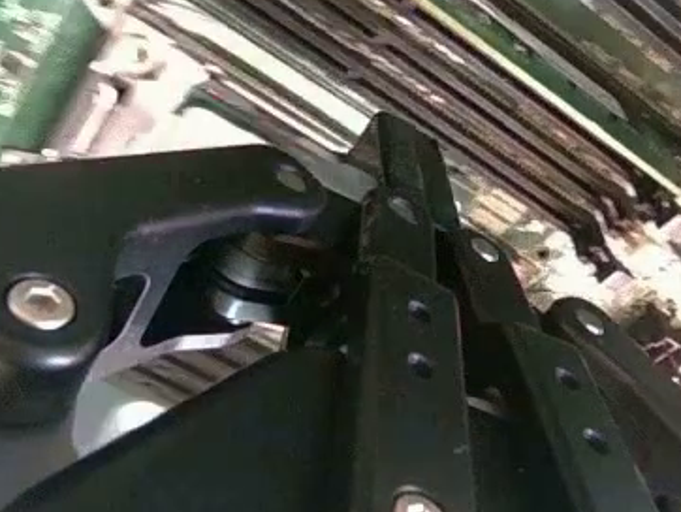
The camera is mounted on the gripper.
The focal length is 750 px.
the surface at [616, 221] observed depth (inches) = 7.1
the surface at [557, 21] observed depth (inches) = 6.3
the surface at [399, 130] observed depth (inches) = 5.9
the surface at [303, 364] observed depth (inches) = 3.4
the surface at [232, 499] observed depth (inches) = 2.6
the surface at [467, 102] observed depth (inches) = 6.8
